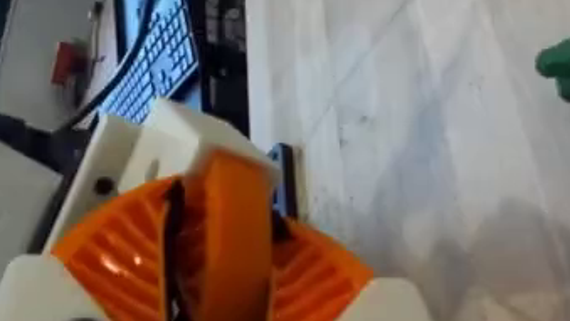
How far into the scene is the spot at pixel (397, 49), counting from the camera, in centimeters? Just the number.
40.3
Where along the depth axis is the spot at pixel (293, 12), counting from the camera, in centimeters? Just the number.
55.8
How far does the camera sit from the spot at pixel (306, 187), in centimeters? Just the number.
46.3
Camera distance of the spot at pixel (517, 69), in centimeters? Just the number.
31.4
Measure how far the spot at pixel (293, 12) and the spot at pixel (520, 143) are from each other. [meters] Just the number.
0.304
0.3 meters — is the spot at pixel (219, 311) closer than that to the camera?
Yes
